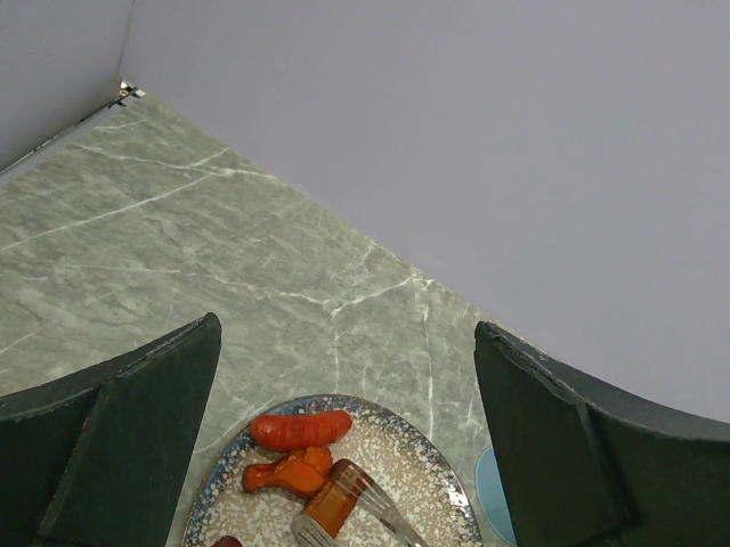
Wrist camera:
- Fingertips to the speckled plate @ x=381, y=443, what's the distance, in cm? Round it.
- 32 cm
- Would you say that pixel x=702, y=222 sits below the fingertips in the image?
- no
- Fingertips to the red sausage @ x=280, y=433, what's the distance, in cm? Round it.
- 24 cm
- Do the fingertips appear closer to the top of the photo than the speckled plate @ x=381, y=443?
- yes
